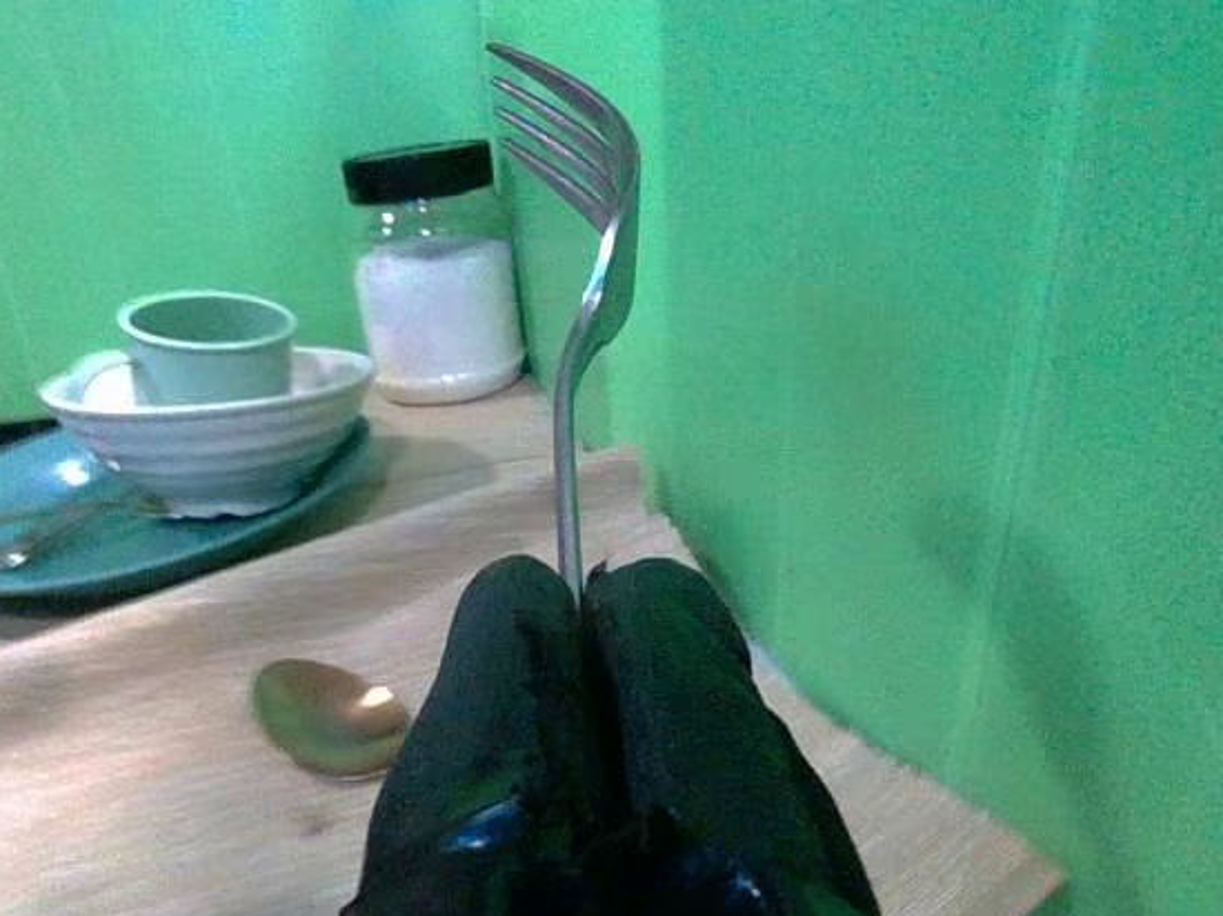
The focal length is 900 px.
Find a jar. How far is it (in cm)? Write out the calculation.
Pixel: (434, 276)
Edges: (354, 283), (511, 265)
Span in the image = sqrt((511 - 354)^2 + (283 - 265)^2) = 158 px
Actual span ≈ 9.8 cm
Depth = focal length * actual span / span in the image = 900 * 9.8 / 158 = 55.8 cm
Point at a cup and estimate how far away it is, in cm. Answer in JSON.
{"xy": [203, 345], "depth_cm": 39.8}
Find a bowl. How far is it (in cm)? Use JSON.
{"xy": [236, 456], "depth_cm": 39.7}
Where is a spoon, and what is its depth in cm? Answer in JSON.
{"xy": [341, 728], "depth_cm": 27.8}
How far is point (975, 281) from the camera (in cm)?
15.4
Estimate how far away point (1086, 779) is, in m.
0.160
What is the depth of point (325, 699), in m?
0.289
